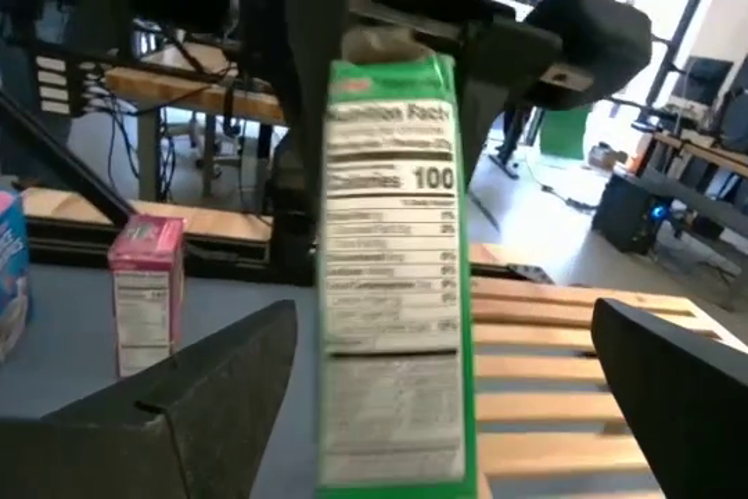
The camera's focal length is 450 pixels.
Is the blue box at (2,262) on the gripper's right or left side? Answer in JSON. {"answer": "left"}
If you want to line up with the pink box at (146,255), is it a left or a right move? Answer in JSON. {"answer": "left"}
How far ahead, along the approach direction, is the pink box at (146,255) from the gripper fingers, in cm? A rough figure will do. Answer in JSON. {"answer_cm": 21}
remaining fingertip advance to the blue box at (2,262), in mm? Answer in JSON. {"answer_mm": 222}
